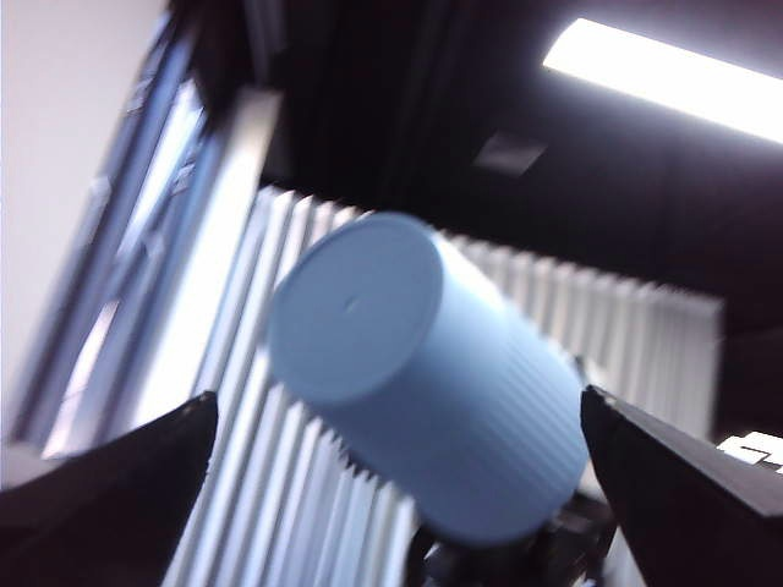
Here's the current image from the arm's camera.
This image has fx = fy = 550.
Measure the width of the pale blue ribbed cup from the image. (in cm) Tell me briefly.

7.3cm

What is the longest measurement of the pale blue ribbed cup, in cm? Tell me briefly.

About 12.2cm, I think.

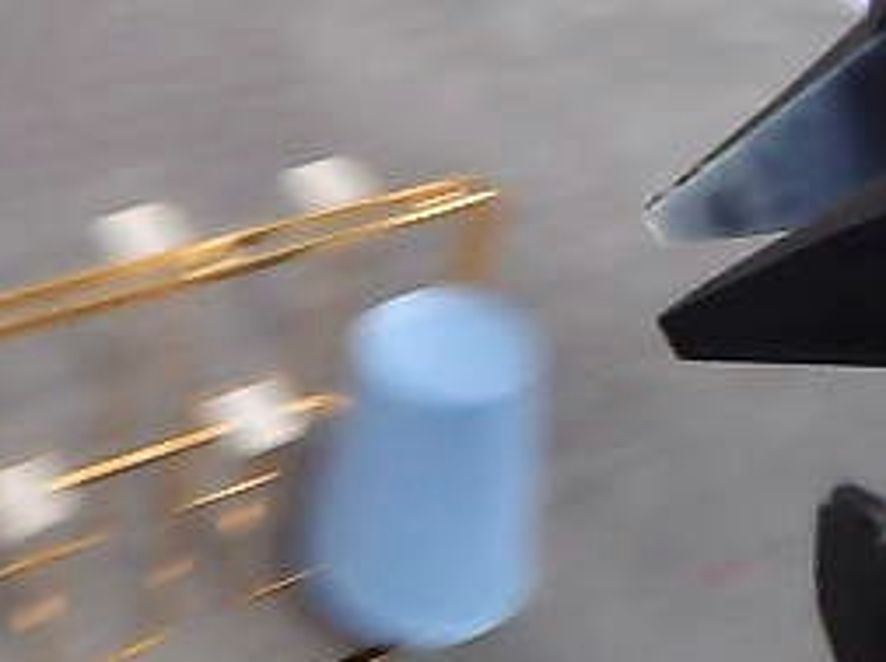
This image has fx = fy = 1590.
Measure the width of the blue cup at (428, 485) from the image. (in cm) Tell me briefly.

7.7cm

